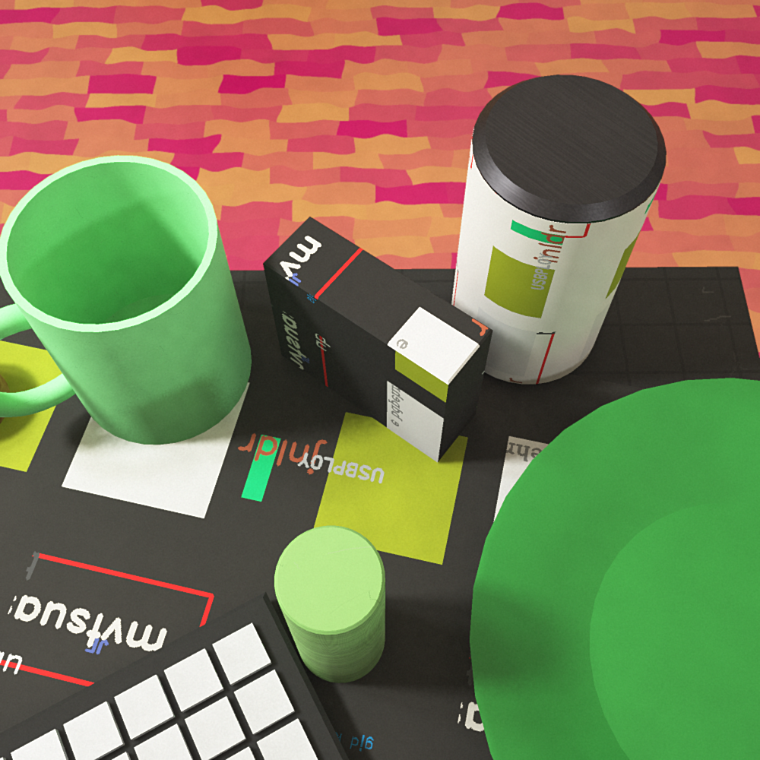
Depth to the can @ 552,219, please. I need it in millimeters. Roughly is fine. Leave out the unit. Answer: 292
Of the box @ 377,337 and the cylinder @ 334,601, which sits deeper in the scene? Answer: box
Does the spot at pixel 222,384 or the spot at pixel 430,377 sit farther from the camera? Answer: spot at pixel 222,384
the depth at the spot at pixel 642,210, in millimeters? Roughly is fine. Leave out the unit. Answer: 302
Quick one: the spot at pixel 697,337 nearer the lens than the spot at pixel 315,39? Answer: yes
